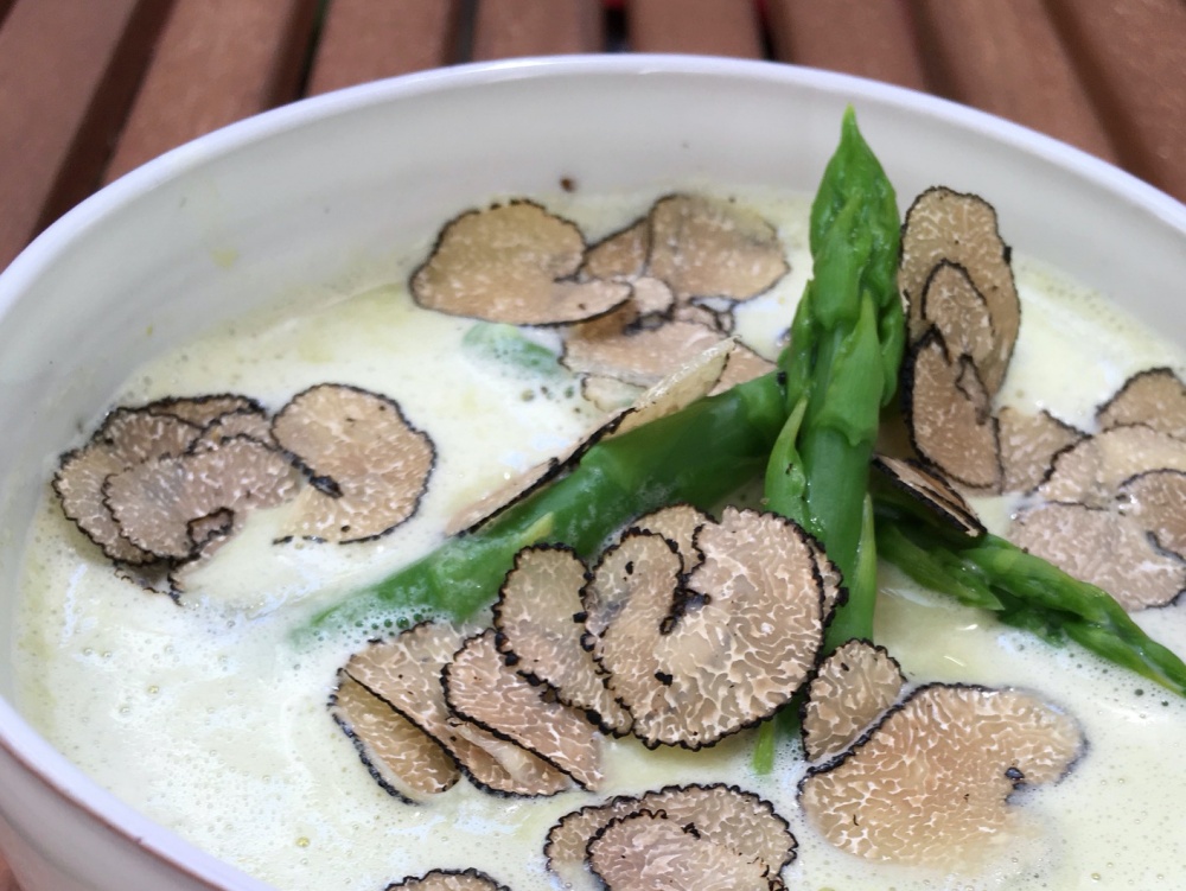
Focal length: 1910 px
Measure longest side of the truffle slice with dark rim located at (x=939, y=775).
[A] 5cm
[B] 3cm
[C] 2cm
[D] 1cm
B
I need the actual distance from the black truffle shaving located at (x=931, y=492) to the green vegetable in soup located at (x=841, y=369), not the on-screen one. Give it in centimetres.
2cm
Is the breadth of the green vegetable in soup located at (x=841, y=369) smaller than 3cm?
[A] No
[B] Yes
B
